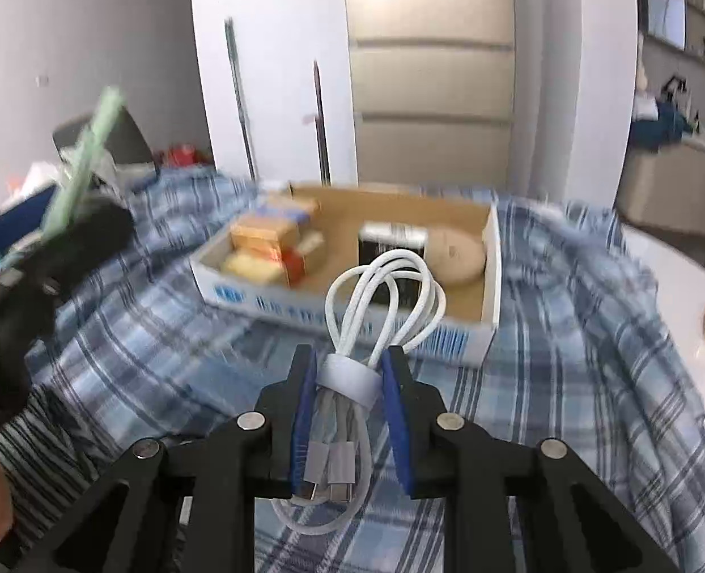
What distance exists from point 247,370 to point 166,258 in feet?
0.735

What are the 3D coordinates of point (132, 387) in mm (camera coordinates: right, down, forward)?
(-165, 79, 218)

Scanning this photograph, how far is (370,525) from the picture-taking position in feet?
0.489

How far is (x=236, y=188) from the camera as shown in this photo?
494 mm

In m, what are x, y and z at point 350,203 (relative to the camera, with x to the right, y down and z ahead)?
(-0.002, -0.095, 0.390)

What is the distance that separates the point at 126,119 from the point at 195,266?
3.235ft

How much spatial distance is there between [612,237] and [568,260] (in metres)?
0.121

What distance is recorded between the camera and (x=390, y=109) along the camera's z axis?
1003mm

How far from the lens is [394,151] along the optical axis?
3.570ft

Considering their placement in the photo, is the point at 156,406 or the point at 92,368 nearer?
the point at 156,406

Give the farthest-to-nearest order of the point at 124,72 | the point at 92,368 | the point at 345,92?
1. the point at 124,72
2. the point at 345,92
3. the point at 92,368

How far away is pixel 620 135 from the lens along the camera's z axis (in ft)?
2.927

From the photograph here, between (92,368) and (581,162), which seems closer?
(92,368)

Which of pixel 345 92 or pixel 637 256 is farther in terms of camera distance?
pixel 345 92

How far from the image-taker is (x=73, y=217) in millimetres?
84

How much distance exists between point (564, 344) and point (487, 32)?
3.249 feet

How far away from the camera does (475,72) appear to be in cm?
86.5

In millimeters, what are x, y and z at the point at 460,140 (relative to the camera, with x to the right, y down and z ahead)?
(350, -463, 1013)

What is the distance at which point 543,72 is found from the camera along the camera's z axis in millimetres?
1161

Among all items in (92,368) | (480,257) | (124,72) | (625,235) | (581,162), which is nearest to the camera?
(92,368)

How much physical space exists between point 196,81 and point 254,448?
12.822ft

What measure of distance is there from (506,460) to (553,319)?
0.235 m

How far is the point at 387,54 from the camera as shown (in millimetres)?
891
